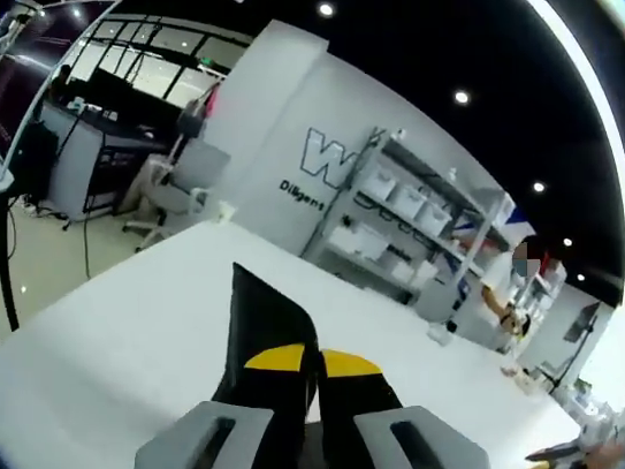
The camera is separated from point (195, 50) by 248.3 cm.
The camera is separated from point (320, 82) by 238.8 cm.
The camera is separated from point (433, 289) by 217.1 cm.
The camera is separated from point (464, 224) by 283.1 cm.
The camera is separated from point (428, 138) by 263.4 cm.
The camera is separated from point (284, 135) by 247.3 cm.
